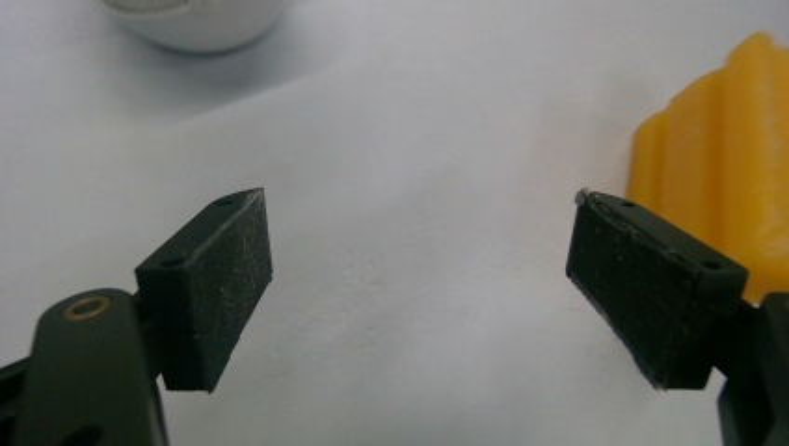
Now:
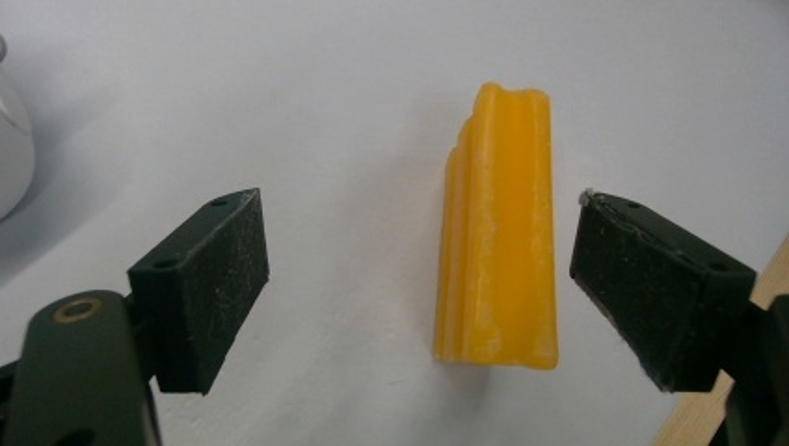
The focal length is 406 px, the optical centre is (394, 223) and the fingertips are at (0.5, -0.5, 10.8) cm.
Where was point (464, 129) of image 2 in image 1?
[697, 84]
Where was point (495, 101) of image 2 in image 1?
[767, 48]
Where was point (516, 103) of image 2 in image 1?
[784, 56]
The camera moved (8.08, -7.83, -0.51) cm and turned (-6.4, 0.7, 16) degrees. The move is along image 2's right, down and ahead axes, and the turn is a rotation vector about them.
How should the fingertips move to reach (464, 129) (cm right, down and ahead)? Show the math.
Match in image 1: (697, 84)
Lens distortion: small
With the camera's turn undone = (697, 84) rotated by (6.4, -0.7, -16) degrees = (648, -50)
Disparity in x = 648 - 464 = 184 px
Pixels from centre = 648 - 394 = 254 px
Depth = (focal length × move right - pixels from centre × move ahead) / disparity = (406 × 8.08 - 254 × (-0.51)) / 184 = (3280.48 - (-129.54)) / 184 = 3410.02 / 184 = 18.5 cm
Right of the camera = (x - centre x) × depth / focal length = (464 - 394) × 18.5 / 406 = 3.2 cm
Down from the camera = (y - centre y) × depth / focal length = (129 - 223) × 18.5 / 406 = -4.3 cm
Offset = (right, down, depth) - fingertips = (3.2, -4.3, 18.5) - (0.5, -0.5, 10.8) = (2.7, -3.8, 7.7) cm
Between the fingers? no
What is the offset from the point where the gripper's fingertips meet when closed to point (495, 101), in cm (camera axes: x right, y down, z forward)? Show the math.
Match in image 1: (767, 48)
Lens distortion: small
With the camera's turn undone = (767, 48) rotated by (6.4, -0.7, -16) degrees = (712, -110)
Disparity in x = 712 - 495 = 217 px
Pixels from centre = 712 - 394 = 318 px
Depth = (focal length × move right - pixels from centre × move ahead) / disparity = (406 × 8.08 - 318 × (-0.51)) / 217 = (3280.48 - (-162.18)) / 217 = 3442.66 / 217 = 15.9 cm
Right of the camera = (x - centre x) × depth / focal length = (495 - 394) × 15.9 / 406 = 4.0 cm
Down from the camera = (y - centre y) × depth / focal length = (101 - 223) × 15.9 / 406 = -4.8 cm
Offset = (right, down, depth) - fingertips = (4.0, -4.8, 15.9) - (0.5, -0.5, 10.8) = (3.5, -4.3, 5.1) cm
Between the fingers? no
